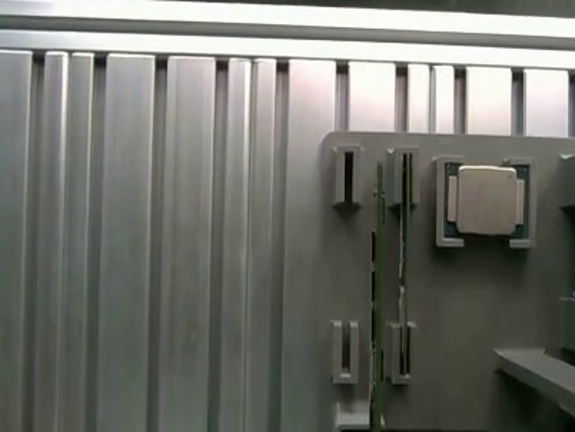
<question>how far is it the square processor chip located at <485, 202> to the grey holder plate located at <494, 319></question>
<answer>7.8 cm</answer>
<question>Range to the surface at <488, 170>?</question>
<answer>34.8 cm</answer>
<question>So how far away from us is the grey holder plate located at <494, 319> in this picture?</question>
<answer>35.4 cm</answer>
<question>How far does the surface at <421, 126> lie from the point of view of this shot?</question>
<answer>37.5 cm</answer>
<question>Work out how far the surface at <549, 259> is from the camera's viewpoint.</question>
<answer>35.5 cm</answer>
<question>From where this photo was taken, how far away is the square processor chip located at <485, 202>?</question>
<answer>34.7 cm</answer>
<question>Please report the distance between the lens and the surface at <86, 150>.</question>
<answer>38.5 cm</answer>
